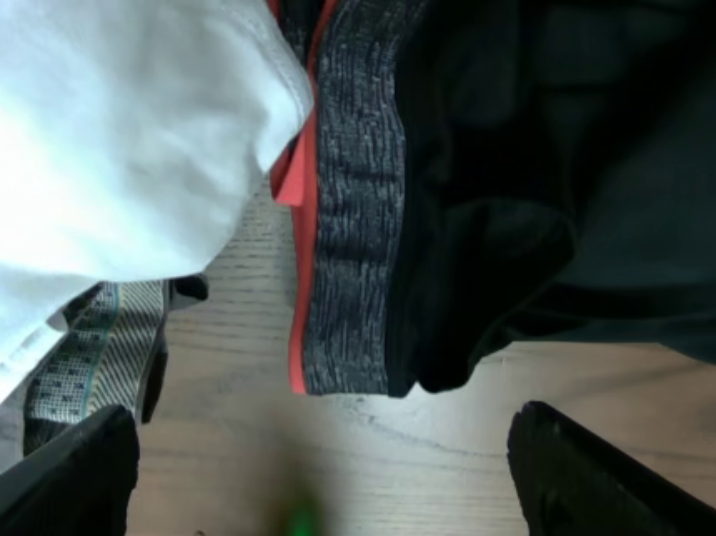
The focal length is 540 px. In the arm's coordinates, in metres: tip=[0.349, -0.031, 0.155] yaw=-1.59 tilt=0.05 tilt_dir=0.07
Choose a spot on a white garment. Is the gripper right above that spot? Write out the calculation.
White garment: pixel (49, 87)
Where the gripper would land: (325, 196)
Gap right in the image ≈ -0.066 m
Gap up in the image ≈ 0.051 m
Image right, in the arm's axes = (cos(yaw), sin(yaw)) = (cos(-1.59), sin(-1.59)) = (-0.019, -1.000)
Image up, in the arm's axes = (-sin(yaw), cos(yaw)) = (1.000, -0.019)
Move = gap right · image right + gap up · image up = -0.066 · (-0.019, -1.000) + 0.051 · (1.000, -0.019) = (0.052, 0.065) m
New position = tip + move = (0.349, -0.031) + (0.052, 0.065) = (0.401, 0.034) m
Length of the move = √(0.052² + 0.065²) = 0.083 m
Lined up (within 0.02 m)? 0.083 ≥ 0.02, so no
